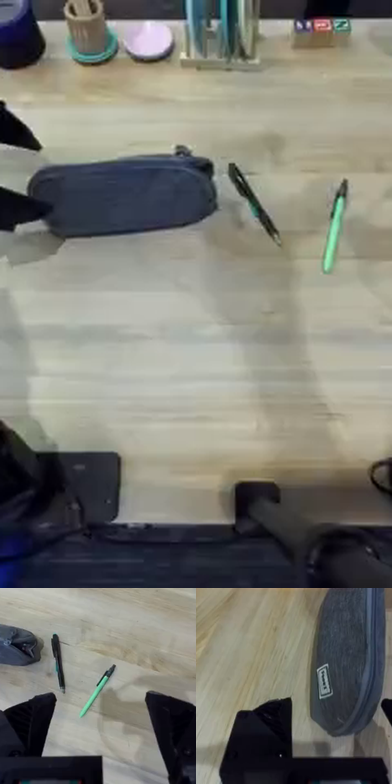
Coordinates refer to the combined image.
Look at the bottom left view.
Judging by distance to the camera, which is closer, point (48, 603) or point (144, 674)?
point (144, 674)

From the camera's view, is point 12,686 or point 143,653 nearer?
point 143,653

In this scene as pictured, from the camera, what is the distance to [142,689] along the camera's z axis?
45.5 centimetres

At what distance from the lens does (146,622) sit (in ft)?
1.494

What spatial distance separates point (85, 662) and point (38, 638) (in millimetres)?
131

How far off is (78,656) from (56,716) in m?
0.153

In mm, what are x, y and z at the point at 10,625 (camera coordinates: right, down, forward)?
(-202, -139, 459)

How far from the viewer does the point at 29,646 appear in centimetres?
44.8

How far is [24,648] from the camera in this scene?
0.443m

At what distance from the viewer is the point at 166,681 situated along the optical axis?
0.448 meters

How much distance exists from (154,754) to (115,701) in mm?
147

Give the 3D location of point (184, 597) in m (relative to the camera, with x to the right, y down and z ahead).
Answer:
(0.195, -0.199, 0.445)

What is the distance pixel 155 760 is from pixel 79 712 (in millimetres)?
203

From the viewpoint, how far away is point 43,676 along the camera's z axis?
486mm

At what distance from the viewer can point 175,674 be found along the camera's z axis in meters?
0.446

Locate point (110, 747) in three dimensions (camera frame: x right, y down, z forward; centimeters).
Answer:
(3.0, 14.2, 46.3)

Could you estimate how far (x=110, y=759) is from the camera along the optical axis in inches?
18.20

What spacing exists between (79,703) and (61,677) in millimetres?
74

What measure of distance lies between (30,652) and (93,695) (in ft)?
0.571

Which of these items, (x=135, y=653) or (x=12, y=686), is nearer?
(x=135, y=653)

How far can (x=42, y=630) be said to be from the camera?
0.488 metres
